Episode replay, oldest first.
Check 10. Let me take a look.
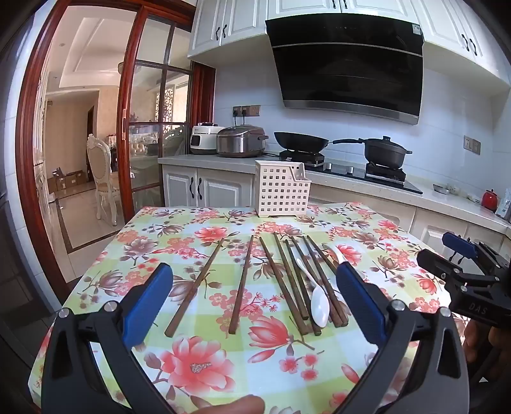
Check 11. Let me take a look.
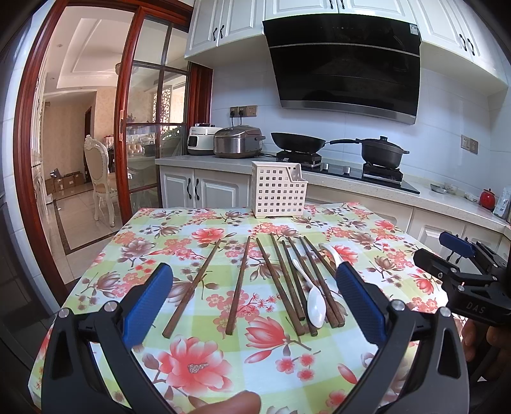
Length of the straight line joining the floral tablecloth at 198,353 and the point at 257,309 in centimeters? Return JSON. {"estimate_cm": 10.2}
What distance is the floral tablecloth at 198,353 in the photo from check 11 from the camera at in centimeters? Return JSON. {"estimate_cm": 16.6}
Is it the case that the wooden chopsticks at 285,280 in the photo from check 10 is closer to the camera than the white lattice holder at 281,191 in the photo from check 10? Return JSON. {"estimate": true}
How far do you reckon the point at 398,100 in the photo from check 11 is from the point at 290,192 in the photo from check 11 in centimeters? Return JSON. {"estimate_cm": 95.9}
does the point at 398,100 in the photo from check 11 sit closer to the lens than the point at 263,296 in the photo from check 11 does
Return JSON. {"estimate": false}
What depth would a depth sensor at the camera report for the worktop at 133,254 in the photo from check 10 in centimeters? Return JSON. {"estimate_cm": 32.4}
